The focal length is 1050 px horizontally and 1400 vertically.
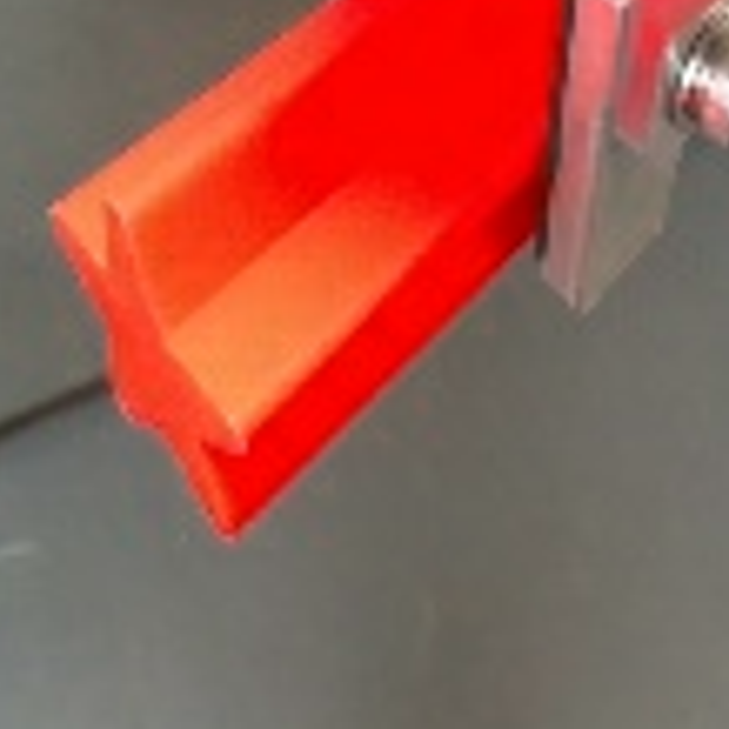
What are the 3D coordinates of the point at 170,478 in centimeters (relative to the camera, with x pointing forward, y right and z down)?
(30.8, -5.6, 2.5)

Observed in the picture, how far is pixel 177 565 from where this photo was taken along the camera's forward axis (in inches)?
11.65

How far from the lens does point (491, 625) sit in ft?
0.944

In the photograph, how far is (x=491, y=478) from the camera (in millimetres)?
308

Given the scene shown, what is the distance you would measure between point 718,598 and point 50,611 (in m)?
0.185

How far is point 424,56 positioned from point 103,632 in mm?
194

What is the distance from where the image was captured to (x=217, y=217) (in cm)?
11.4

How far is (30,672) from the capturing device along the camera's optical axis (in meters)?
0.283

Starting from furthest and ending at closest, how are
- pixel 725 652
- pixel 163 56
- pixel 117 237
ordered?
pixel 163 56
pixel 725 652
pixel 117 237

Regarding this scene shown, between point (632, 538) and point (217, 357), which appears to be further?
point (632, 538)

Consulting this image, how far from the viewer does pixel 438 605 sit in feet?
0.953

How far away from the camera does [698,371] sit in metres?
0.325

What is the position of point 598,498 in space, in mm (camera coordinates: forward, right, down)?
(305, 69, 29)

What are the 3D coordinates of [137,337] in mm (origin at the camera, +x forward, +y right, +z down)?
(118, -25, -2)

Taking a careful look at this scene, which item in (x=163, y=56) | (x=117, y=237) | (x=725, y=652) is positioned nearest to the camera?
(x=117, y=237)

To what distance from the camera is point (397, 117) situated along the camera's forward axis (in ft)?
0.423

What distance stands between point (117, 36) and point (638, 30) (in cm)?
21.9

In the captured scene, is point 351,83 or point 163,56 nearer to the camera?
point 351,83

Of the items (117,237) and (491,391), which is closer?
(117,237)

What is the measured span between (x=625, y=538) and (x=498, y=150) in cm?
19.0

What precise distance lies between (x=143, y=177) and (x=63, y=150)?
20.5cm

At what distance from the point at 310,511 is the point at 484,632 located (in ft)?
0.183

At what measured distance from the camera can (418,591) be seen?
0.292 m
